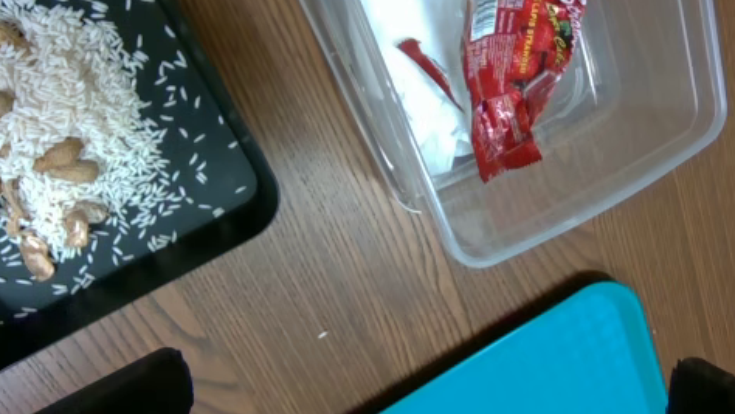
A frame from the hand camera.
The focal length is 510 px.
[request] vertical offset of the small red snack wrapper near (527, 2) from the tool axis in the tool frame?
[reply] 4.9 centimetres up.
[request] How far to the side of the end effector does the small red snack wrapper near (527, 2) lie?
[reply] 5.1 centimetres to the right.
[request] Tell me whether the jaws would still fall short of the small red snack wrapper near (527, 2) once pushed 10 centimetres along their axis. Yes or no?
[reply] Yes.
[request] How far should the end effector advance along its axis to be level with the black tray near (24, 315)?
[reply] Around 14.6 centimetres.
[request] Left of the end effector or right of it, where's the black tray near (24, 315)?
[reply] Left.
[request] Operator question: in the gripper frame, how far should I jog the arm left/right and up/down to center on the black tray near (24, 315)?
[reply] 22.4 centimetres to the left, 10.6 centimetres down.
